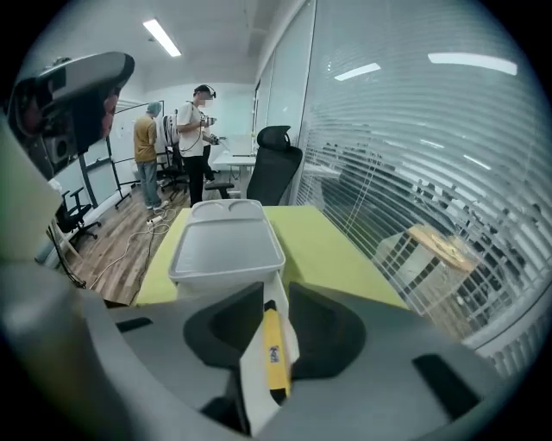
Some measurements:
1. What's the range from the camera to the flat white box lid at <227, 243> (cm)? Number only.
23.0
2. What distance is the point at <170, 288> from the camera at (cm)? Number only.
20.6
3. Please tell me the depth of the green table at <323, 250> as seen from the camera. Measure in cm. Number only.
36.0
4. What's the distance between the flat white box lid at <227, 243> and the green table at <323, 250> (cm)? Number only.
26.5
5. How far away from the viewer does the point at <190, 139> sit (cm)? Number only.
120.7
